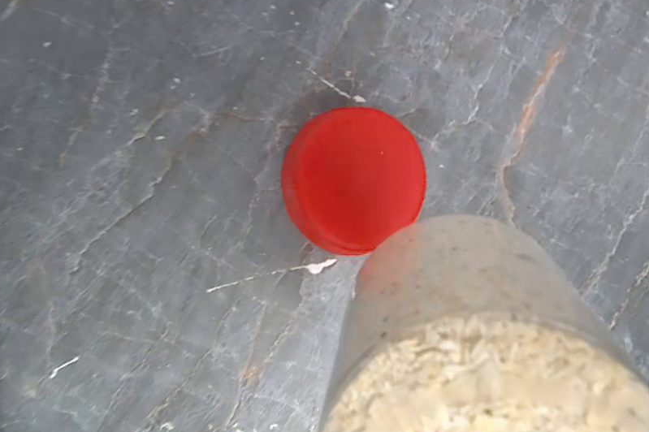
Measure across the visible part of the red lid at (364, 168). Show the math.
Actual size ≈ 7.1 cm
Opposite edges: (291, 220), (414, 135)
Size in pixels = √((414 − 291)² + (220 − 135)²) = 150 px
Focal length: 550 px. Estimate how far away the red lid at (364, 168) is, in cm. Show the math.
Depth = focal length × actual size ÷ size in pixels = 550 × 7.1 ÷ 150 = 26.0 cm
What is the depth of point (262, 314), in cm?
28.3
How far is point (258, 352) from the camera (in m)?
0.284
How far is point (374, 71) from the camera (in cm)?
28.7
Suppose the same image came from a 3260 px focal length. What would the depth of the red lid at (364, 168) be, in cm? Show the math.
Depth = focal length × actual size ÷ size in pixels = 3260 × 7.1 ÷ 150 = 154.3 cm
